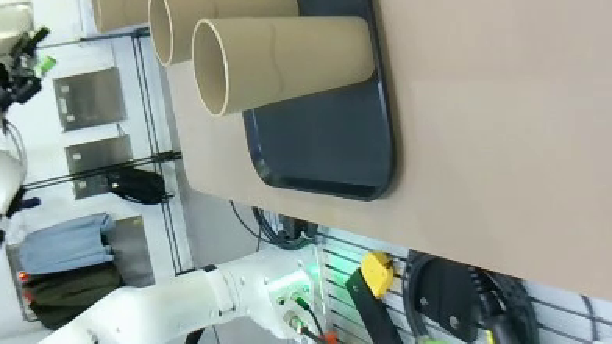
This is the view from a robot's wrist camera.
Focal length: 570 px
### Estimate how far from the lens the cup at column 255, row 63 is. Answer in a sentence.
The cup at column 255, row 63 lies at roughly 45.8 centimetres from the camera.

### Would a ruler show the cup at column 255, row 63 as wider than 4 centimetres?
Yep

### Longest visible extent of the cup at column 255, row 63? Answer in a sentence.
Based on the photo, the length of the cup at column 255, row 63 is estimated at 16.7 centimetres.

